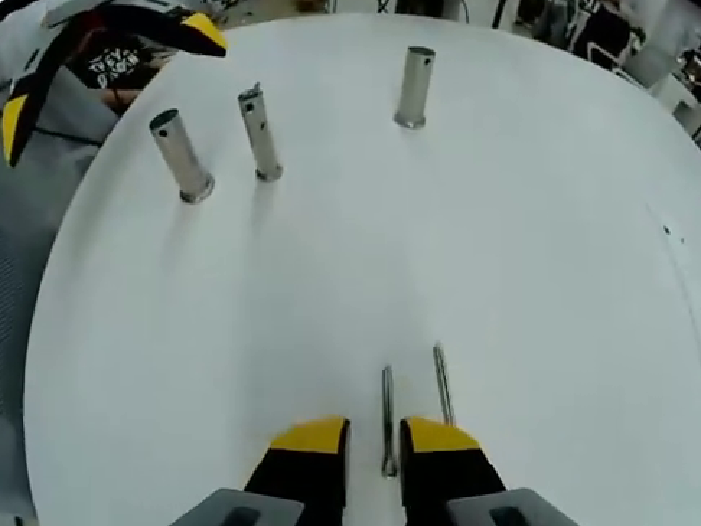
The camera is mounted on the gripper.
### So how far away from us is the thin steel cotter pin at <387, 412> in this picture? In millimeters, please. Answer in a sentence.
In camera coordinates, the thin steel cotter pin at <387, 412> has a depth of 123 mm.

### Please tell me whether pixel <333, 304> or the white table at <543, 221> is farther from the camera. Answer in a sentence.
Looking at pixel <333, 304> and the white table at <543, 221>, the one further back is the white table at <543, 221>.

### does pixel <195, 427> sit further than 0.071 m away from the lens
Yep.

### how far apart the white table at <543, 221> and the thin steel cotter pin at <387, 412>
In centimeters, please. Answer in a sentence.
The distance of the white table at <543, 221> from the thin steel cotter pin at <387, 412> is about 15.9 cm.

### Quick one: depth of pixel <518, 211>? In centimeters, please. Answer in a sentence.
Along the camera's viewing axis, pixel <518, 211> is 18.1 cm out.

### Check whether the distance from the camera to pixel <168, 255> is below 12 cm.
Nope.

